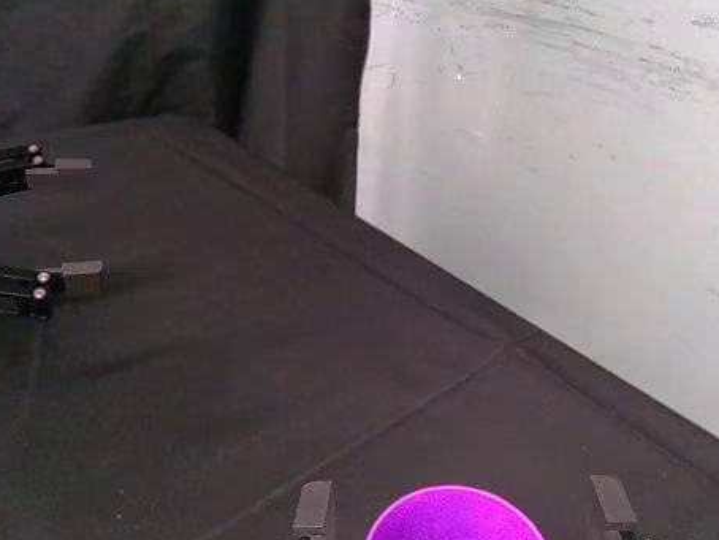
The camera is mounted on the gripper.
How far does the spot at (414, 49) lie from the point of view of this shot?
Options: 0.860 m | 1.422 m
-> 0.860 m
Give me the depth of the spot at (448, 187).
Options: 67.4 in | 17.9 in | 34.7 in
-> 34.7 in
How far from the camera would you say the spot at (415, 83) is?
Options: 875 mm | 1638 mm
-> 875 mm
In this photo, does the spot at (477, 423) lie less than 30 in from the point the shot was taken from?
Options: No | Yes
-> Yes
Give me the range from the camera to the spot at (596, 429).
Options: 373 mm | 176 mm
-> 373 mm
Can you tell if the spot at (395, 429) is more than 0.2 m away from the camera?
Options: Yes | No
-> Yes
